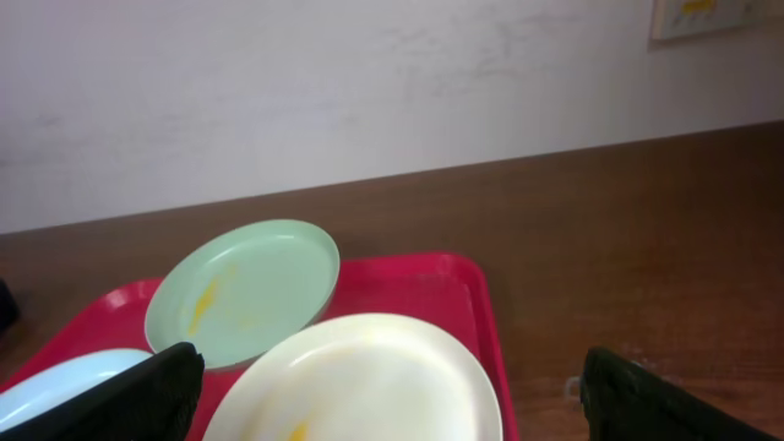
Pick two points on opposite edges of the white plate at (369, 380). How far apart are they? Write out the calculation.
Physical size ≈ 17.3 cm
Edges: (241, 376), (488, 376)
Apparent size = 488 − 241 = 247 px
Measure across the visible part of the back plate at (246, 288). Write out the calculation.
Physical size ≈ 18.3 cm
Edges: (153, 349), (331, 237)
Apparent size = √((331 − 153)² + (349 − 237)²) = 210 px
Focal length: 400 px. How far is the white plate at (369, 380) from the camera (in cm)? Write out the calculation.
Depth = focal length × physical size / apparent size = 400 × 17.3 / 247 = 28.0 cm
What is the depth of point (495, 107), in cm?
57.4
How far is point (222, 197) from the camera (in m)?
0.66
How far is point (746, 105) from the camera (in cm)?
55.9
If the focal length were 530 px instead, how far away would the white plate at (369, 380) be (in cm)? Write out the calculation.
Depth = focal length × physical size / apparent size = 530 × 17.3 / 247 = 37.1 cm
